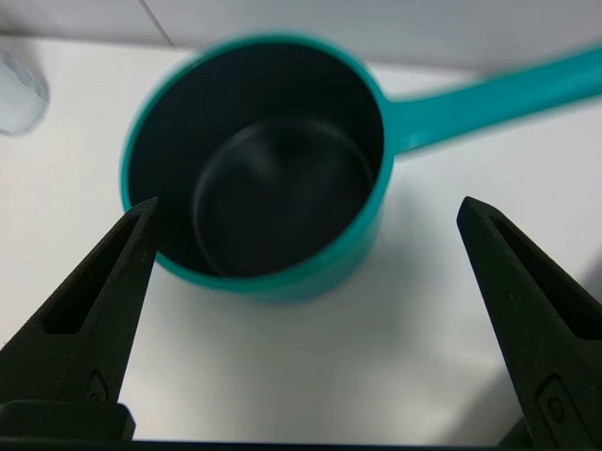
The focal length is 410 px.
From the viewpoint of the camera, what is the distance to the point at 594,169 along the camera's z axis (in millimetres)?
201

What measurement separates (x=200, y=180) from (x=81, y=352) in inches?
6.57

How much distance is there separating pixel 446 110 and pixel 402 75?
0.097 meters

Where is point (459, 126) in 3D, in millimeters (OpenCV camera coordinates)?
(57, -36, 151)

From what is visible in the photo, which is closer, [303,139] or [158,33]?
[303,139]

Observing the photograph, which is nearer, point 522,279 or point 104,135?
point 522,279

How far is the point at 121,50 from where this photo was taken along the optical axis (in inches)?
11.37

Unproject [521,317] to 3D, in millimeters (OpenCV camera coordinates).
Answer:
(46, 19, 87)

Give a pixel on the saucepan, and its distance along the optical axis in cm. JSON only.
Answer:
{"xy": [258, 169], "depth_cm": 23.1}

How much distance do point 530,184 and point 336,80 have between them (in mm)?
108

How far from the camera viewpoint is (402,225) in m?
0.210

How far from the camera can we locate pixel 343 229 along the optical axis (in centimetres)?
21.2

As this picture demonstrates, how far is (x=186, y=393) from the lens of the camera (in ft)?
0.663

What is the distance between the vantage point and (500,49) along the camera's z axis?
21.4 centimetres

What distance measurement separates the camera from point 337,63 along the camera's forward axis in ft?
0.563

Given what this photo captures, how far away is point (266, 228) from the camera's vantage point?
8.70 inches

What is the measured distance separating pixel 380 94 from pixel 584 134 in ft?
0.389

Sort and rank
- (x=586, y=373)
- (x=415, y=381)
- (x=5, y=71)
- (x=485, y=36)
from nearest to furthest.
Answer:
(x=586, y=373) < (x=415, y=381) < (x=485, y=36) < (x=5, y=71)
